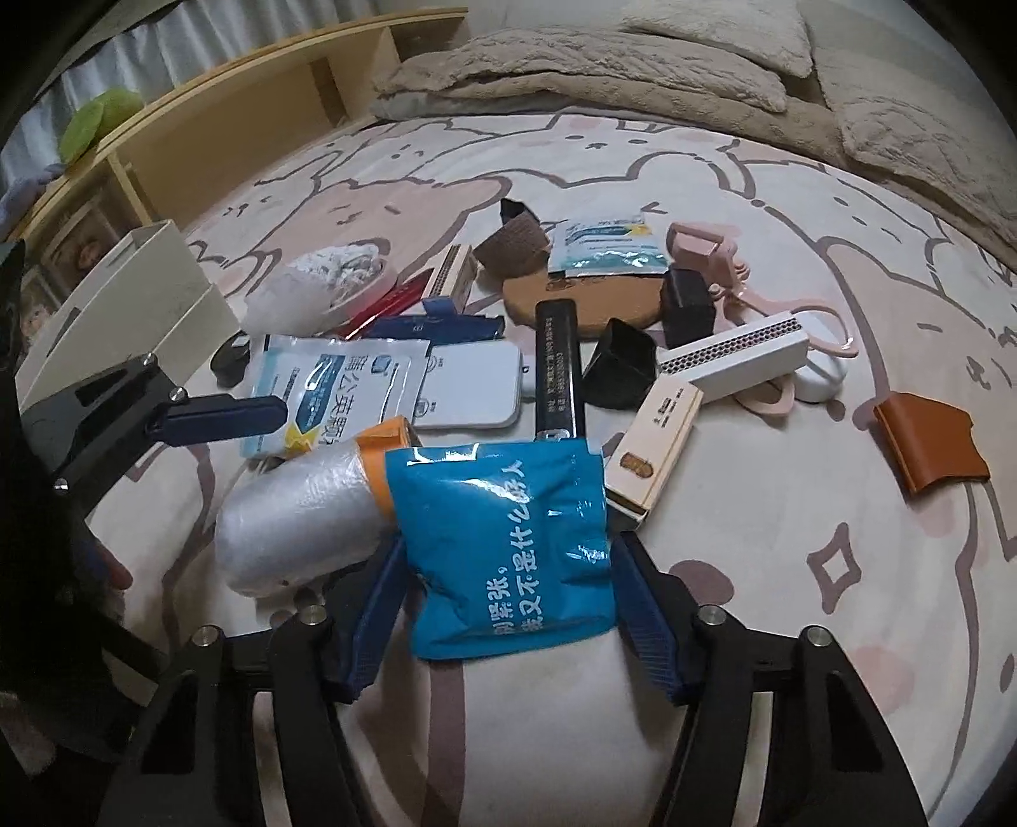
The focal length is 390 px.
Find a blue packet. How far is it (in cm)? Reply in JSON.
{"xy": [508, 546], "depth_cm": 10.4}
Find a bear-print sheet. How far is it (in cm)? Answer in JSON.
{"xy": [794, 541], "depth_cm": 11.2}
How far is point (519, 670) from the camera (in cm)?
10.7
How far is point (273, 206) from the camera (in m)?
0.445
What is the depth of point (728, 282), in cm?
16.4
